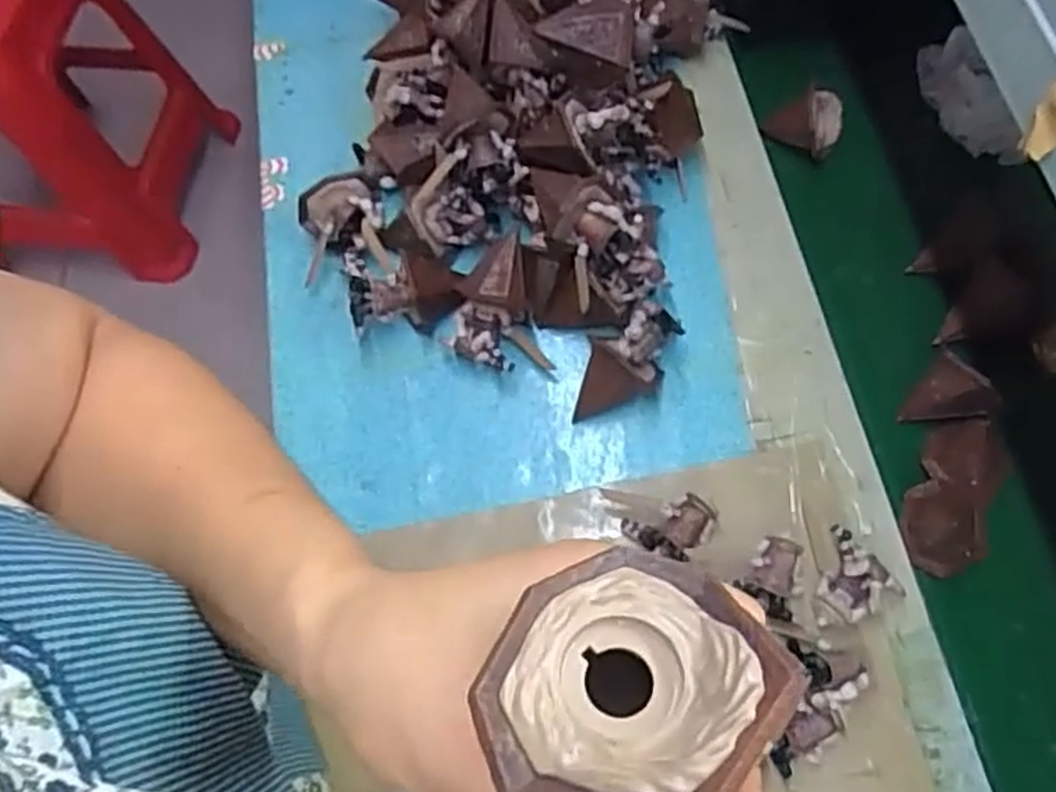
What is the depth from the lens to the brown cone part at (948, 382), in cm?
61.5
